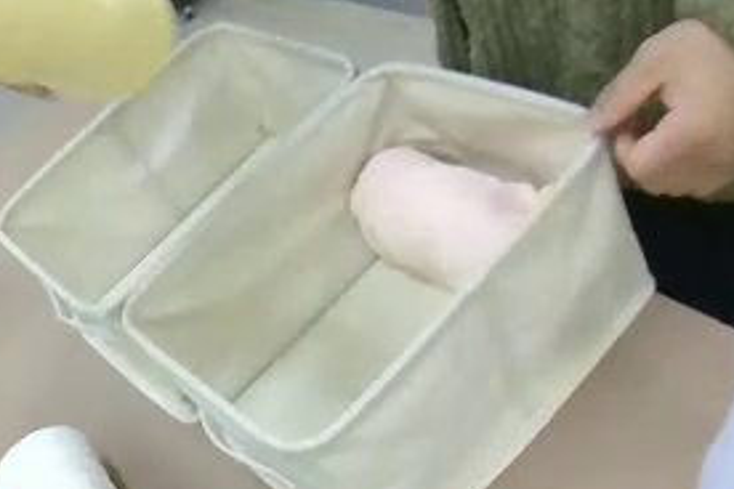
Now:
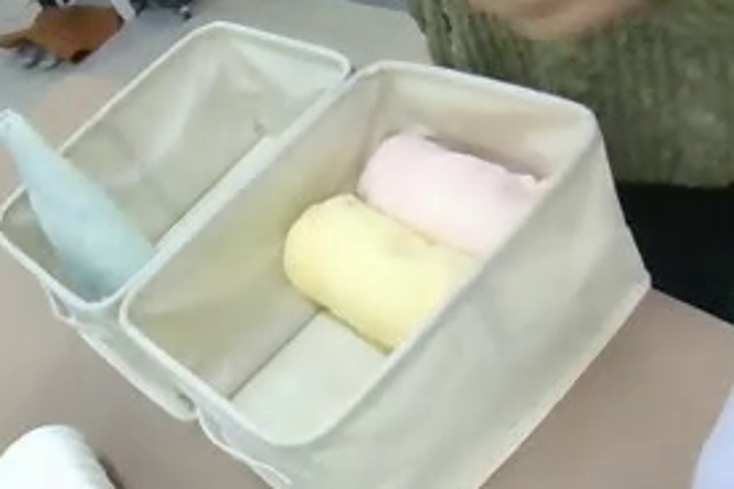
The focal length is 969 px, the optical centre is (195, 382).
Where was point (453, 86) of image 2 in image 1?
[457, 88]
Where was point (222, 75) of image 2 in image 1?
[225, 77]
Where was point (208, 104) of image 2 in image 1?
[212, 106]
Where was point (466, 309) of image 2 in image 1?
[470, 313]
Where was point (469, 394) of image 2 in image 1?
[472, 398]
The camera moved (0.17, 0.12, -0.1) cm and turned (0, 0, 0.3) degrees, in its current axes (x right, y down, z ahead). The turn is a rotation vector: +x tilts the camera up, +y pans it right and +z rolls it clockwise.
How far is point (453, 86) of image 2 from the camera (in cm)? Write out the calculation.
In image 1: (457, 88)
Lens distortion: too large to triangulate
Depth by eye ≈ 62.1 cm
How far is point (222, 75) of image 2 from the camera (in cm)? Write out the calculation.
In image 1: (225, 77)
Lens distortion: too large to triangulate
Depth by eye ≈ 86.8 cm
